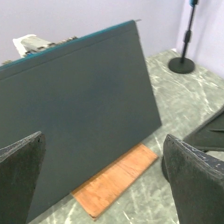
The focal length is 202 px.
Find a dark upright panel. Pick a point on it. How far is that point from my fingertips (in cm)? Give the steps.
Where the fingertips would meet: at (104, 137), depth ≈ 14.9 cm
Dark upright panel: at (55, 103), depth ≈ 39.3 cm
Forward = object depth − fingertip depth = 39.3 − 14.9 = 24.4 cm
Right of the fingertips ≈ -10.5 cm
Down from the fingertips ≈ -3.8 cm
Straight-line distance = √(forward² + right² + down²) = √(24.4² + (-10.5)² + (-3.8)²) = 26.8 cm
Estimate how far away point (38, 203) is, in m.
0.407
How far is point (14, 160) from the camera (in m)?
0.100
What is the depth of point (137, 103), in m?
0.506
